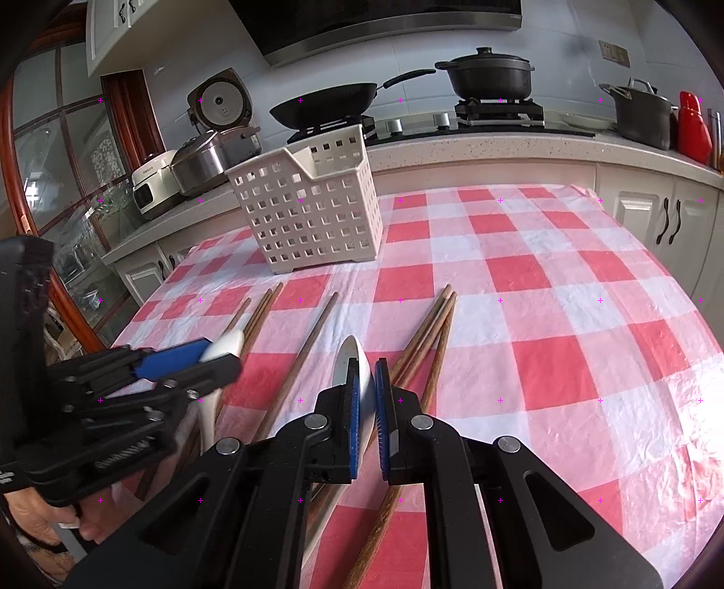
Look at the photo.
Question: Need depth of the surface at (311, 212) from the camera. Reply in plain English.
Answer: Roughly 11.5 in from the viewpoint.

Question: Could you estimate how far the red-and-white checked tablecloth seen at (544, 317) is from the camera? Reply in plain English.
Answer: Roughly 7.6 in.

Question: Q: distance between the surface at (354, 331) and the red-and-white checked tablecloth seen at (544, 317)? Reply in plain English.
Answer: ~6.3 in

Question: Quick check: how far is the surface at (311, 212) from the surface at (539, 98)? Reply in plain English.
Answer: Best guess: 42.6 in.

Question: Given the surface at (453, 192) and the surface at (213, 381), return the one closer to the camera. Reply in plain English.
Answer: That would be the surface at (213, 381).

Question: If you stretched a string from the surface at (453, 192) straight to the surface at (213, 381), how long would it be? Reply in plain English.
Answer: Close to 18.2 in.

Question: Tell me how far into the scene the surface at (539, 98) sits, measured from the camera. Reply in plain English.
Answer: The depth is 27.9 in.

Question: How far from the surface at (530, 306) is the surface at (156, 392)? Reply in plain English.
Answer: 10.4 in or so.

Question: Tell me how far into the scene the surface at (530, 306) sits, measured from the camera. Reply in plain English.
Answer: It's 8.2 in away.

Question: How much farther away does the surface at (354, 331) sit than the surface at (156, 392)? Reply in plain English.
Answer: Looks like 5.4 in.

